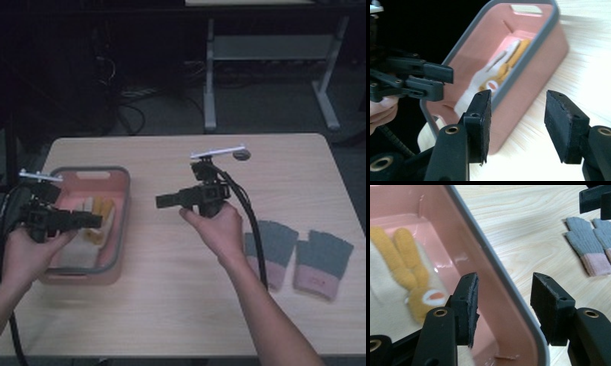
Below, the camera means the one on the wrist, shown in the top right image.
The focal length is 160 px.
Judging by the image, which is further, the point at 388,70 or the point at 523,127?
the point at 523,127

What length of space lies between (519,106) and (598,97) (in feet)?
0.363

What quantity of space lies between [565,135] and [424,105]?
307 mm

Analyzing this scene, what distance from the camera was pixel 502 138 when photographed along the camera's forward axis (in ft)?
0.869

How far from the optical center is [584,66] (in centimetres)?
24.1

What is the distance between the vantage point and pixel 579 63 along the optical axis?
249 millimetres

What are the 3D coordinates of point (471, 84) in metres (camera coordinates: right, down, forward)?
(-0.036, -0.013, 0.327)

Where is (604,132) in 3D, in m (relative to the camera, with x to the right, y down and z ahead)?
(0.047, 0.017, 0.064)

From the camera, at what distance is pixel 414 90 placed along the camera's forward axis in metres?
0.194

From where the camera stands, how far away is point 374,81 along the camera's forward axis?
0.192 meters

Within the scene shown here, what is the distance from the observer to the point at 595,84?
0.723 feet

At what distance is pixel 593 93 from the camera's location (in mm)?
217

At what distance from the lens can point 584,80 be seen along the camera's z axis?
0.232 m

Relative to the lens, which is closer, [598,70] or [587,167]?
[587,167]

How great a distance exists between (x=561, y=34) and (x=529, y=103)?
0.117 m

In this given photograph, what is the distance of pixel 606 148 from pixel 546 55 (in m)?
0.200

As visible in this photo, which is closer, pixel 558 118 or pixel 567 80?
pixel 558 118

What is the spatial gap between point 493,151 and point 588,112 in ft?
0.516

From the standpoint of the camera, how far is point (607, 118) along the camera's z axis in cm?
19.4

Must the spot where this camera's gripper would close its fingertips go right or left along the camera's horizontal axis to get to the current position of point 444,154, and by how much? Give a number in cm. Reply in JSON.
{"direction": "left", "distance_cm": 3.2}

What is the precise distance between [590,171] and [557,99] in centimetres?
3.6

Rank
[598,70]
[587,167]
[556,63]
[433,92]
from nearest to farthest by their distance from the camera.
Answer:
1. [587,167]
2. [433,92]
3. [598,70]
4. [556,63]

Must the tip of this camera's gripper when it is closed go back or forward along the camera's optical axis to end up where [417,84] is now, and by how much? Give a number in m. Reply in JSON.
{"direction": "forward", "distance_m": 0.078}

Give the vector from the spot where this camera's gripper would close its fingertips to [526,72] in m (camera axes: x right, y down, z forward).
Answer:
(0.034, -0.032, 0.114)

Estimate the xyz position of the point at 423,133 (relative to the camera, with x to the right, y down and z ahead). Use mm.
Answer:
(-180, 116, 458)

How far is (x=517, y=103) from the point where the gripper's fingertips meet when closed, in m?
0.140

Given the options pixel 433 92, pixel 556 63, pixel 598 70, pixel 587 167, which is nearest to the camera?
pixel 587 167
